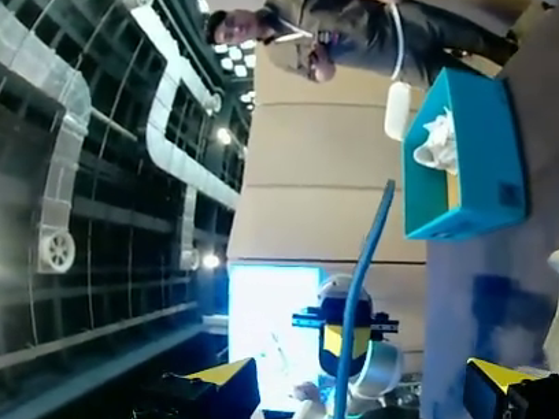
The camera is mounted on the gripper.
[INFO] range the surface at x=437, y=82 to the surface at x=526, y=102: 0.19 m
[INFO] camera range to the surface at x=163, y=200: 5.57 m
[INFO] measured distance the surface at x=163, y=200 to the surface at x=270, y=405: 4.75 m
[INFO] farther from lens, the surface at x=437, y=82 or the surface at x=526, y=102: the surface at x=437, y=82
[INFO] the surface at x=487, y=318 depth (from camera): 0.46 m
